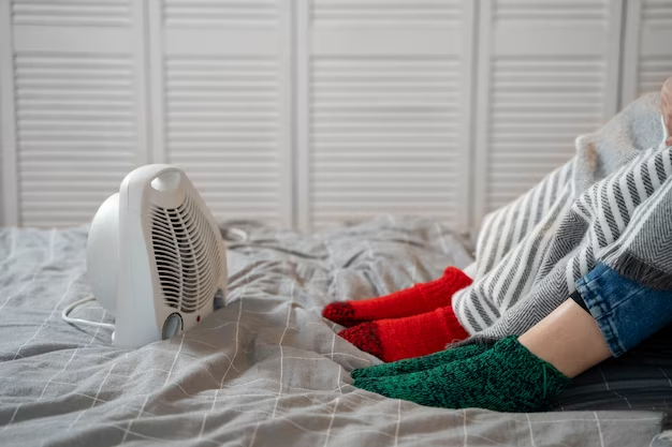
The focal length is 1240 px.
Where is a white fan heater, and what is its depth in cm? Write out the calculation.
Position in the image: (156, 256)
Opposite edges: (149, 342), (158, 164)
Size in the image = √((158 - 149)² + (342 - 164)²) = 178 px
Real size ≈ 22.3 cm
Distance = focal length × real size / size in the image = 1240 × 22.3 / 178 = 155.3 cm
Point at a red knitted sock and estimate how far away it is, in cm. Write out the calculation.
Position in the image: (399, 301)
Opposite edges: (325, 317), (470, 282)
Size in the image = √((470 - 325)² + (317 - 282)²) = 149 px
Real size ≈ 20.6 cm
Distance = focal length × real size / size in the image = 1240 × 20.6 / 149 = 171.4 cm
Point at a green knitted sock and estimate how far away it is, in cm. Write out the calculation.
Position in the image: (480, 382)
Opposite edges: (355, 386), (566, 377)
Size in the image = √((566 - 355)² + (386 - 377)²) = 211 px
Real size ≈ 23.3 cm
Distance = focal length × real size / size in the image = 1240 × 23.3 / 211 = 136.9 cm
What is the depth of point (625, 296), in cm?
137.4
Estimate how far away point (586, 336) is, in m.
1.38
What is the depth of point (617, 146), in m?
1.65
